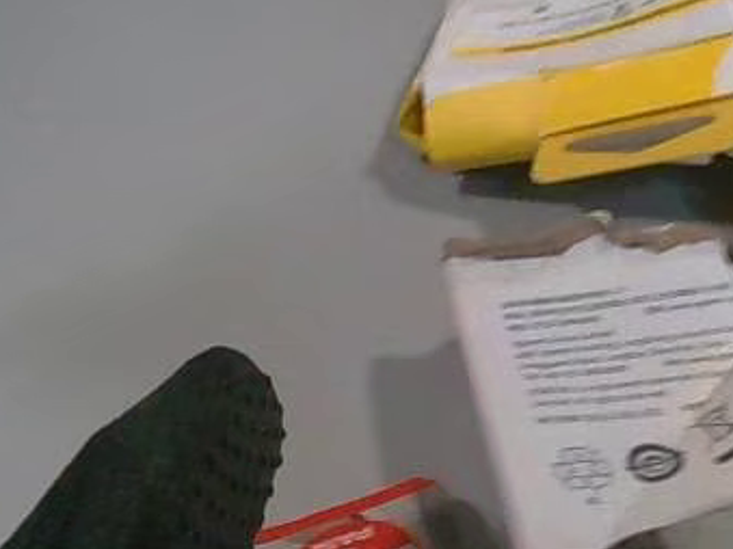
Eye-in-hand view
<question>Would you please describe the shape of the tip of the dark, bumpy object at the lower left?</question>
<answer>Rounded and tapered</answer>
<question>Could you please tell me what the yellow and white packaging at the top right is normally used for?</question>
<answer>It is normally used to hold and protect a product.</answer>
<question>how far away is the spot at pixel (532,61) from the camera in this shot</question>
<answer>0.215 meters.</answer>
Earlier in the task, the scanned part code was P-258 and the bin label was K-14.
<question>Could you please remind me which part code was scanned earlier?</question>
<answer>P-258</answer>
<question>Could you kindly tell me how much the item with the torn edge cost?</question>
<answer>I can't tell its price from the photo.</answer>
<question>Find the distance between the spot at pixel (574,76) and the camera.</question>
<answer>0.205 meters.</answer>
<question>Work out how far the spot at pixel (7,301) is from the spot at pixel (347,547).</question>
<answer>0.105 meters.</answer>
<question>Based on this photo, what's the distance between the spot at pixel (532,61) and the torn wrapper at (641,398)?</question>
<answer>0.106 meters.</answer>
